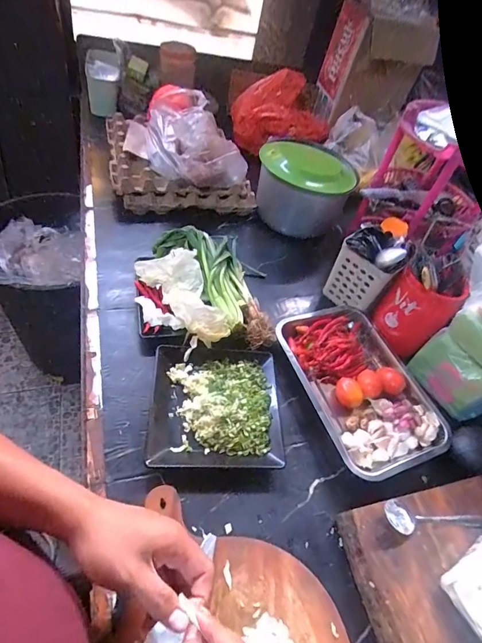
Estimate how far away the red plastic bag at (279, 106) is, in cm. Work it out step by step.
Opposite edges: (236, 144), (308, 110)
True size ~ 24.1 cm
Size in the image = sqrt((308 - 236)**2 + (144 - 110)**2) = 80 px
Focal length ~ 370 px
Depth = focal length * true size / size in the image = 370 * 24.1 / 80 = 111.5 cm
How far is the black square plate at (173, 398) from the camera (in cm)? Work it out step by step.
Opposite edges: (149, 412), (279, 413)
True size ~ 20.2 cm
Size in the image = sqrt((279 - 149)**2 + (413 - 412)**2) = 130 px
Depth = focal length * true size / size in the image = 370 * 20.2 / 130 = 57.5 cm
